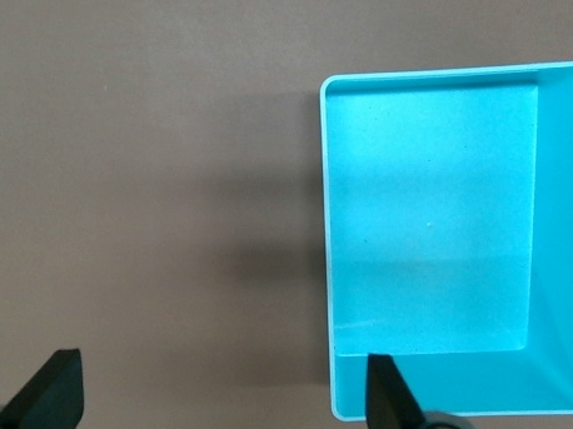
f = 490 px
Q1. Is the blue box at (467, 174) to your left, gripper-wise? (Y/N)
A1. N

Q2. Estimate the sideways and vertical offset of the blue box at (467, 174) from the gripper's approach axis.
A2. right: 233 mm, up: 35 mm

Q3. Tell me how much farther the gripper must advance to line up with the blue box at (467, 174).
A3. 351 mm

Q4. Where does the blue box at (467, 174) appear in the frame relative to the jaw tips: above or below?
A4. above

